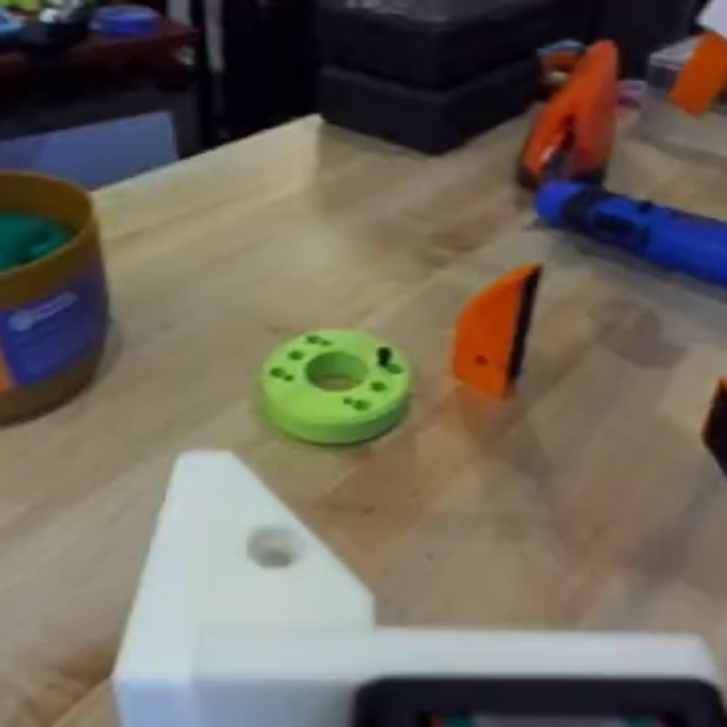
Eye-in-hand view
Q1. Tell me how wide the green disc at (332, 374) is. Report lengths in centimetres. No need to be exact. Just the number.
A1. 9

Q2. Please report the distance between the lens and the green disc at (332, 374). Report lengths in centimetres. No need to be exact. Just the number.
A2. 46

